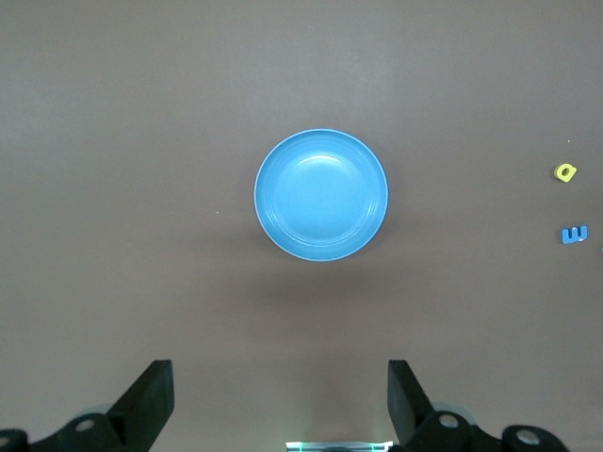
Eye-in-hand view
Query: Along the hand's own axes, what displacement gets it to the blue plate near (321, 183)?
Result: right: 1.4 inches, up: 3.9 inches, forward: 15.8 inches
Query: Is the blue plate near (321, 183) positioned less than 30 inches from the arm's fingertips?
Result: yes
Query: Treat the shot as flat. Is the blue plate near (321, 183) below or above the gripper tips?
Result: above
